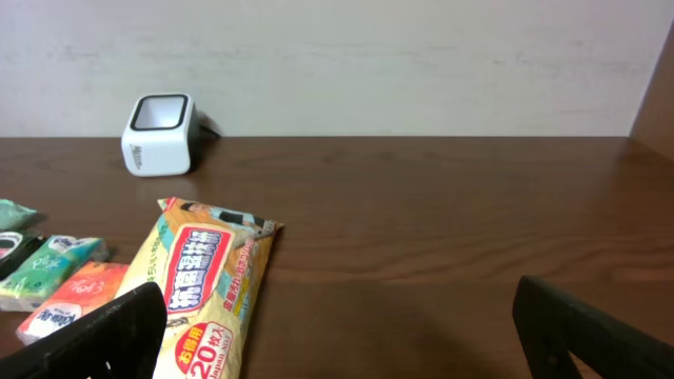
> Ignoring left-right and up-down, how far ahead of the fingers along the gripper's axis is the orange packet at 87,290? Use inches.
About 5.6 inches along the axis.
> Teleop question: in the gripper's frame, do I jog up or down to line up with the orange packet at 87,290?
The gripper should go down.
